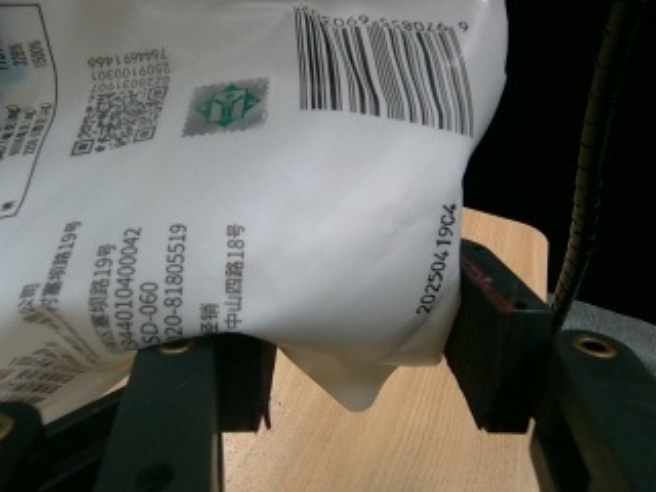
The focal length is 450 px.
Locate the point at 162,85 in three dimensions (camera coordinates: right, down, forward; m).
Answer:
(-0.030, -0.029, 0.079)

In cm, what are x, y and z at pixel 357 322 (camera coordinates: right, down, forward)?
(0.5, 1.2, 7.3)

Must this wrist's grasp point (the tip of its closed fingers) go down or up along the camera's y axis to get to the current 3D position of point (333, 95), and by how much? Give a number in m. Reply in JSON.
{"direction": "up", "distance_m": 0.033}

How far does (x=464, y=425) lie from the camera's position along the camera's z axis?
21.8 centimetres

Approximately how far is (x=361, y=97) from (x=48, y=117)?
0.056 metres

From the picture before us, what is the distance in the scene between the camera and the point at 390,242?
0.071 metres

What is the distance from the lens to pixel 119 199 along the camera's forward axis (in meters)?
0.072

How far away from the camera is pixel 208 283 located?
0.218ft

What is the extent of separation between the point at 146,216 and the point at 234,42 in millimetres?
35

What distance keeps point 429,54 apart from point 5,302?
0.080 metres

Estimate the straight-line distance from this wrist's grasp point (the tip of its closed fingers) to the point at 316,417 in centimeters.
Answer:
12.5

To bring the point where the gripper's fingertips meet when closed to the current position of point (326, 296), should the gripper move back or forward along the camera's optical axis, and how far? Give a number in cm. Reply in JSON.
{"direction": "back", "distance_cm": 4.4}

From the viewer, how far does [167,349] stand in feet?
0.217

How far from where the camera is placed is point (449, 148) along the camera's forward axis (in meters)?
0.075

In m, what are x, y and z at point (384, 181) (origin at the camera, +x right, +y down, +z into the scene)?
(0.009, -0.010, 0.072)

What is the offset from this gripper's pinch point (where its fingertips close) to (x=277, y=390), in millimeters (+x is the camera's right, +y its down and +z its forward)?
(-31, 65, 110)

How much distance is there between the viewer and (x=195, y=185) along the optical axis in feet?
0.236

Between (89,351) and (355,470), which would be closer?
(89,351)

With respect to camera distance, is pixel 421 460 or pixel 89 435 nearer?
pixel 89 435

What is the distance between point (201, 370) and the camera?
6.1cm

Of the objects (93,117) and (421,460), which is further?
(421,460)

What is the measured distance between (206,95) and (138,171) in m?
0.018

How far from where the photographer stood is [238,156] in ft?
0.241

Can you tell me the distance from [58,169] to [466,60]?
0.073m

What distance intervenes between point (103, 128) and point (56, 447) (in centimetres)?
5.2
